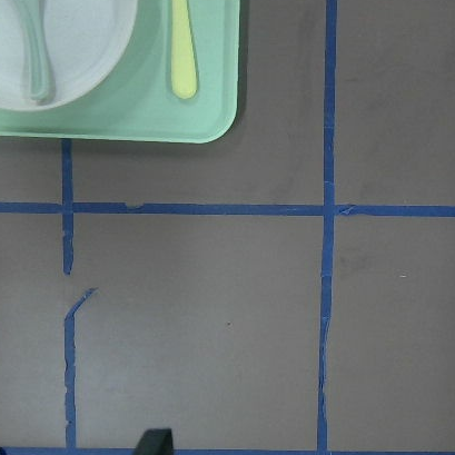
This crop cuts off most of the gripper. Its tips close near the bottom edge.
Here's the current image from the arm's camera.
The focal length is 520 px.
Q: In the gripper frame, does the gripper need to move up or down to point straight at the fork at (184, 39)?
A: up
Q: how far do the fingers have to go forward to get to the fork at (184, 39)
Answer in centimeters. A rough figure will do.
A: 34
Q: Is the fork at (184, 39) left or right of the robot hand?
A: left
